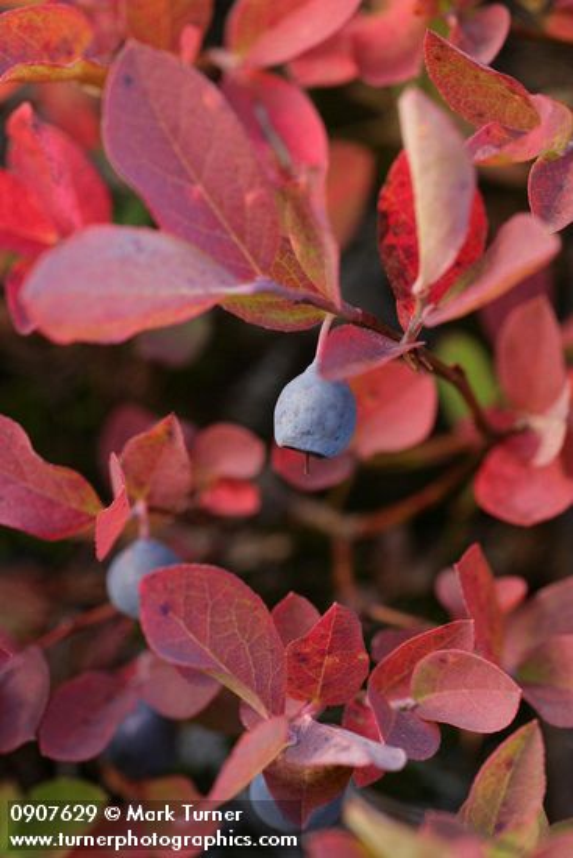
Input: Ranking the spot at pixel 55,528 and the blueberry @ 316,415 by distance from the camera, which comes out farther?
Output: When the spot at pixel 55,528 and the blueberry @ 316,415 are compared by camera distance, the farther is the spot at pixel 55,528.
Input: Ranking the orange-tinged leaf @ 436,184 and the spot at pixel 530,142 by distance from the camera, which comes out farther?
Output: When the orange-tinged leaf @ 436,184 and the spot at pixel 530,142 are compared by camera distance, the farther is the spot at pixel 530,142.
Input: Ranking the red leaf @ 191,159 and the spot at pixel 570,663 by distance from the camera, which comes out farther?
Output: When the red leaf @ 191,159 and the spot at pixel 570,663 are compared by camera distance, the farther is the spot at pixel 570,663.
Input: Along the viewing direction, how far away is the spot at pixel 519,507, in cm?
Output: The z-distance from the camera to the spot at pixel 519,507 is 20.3 centimetres.
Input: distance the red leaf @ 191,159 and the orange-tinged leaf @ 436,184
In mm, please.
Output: The straight-line distance between the red leaf @ 191,159 and the orange-tinged leaf @ 436,184 is 23 millimetres.
